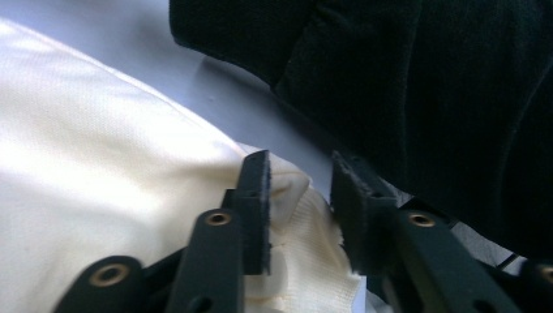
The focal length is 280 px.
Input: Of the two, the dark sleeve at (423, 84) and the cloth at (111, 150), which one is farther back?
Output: the dark sleeve
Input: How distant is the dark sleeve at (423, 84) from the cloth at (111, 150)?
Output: 14.6 cm
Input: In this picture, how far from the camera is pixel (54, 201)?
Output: 8.9 cm
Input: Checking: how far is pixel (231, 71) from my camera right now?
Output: 18.7 cm
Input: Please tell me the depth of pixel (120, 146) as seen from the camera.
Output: 9.4 cm
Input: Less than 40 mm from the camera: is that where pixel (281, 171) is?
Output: no
